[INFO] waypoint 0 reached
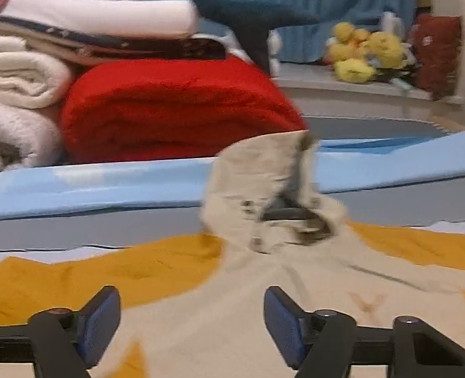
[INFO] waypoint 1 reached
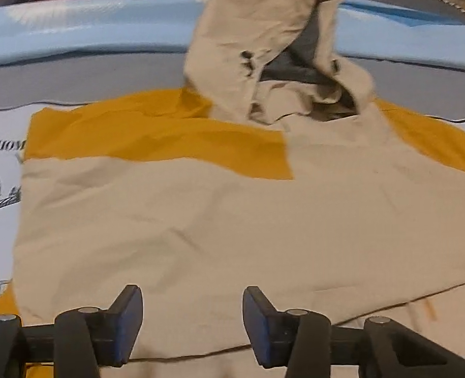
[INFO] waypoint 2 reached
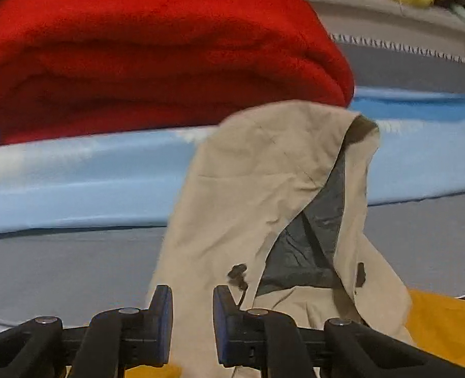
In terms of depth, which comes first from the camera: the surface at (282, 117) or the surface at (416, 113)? surface at (282, 117)
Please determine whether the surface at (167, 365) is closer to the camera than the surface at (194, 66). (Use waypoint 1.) Yes.
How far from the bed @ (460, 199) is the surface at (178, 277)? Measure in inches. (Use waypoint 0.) 27.8
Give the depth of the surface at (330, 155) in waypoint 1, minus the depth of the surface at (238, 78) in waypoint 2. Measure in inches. -2.9
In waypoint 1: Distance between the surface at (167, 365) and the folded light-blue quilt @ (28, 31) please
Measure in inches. 20.7
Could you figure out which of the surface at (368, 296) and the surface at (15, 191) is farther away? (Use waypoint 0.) surface at (15, 191)
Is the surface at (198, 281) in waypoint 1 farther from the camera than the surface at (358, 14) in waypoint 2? No.
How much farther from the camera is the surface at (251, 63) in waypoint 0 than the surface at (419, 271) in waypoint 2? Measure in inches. 23.8
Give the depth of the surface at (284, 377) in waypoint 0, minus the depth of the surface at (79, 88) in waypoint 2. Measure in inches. -4.5
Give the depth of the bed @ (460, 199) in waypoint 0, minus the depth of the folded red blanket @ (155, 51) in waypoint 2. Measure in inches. 14.3
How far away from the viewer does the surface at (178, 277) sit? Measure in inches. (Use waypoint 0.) 19.4
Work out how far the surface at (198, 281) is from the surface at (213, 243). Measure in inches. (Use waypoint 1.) 1.5
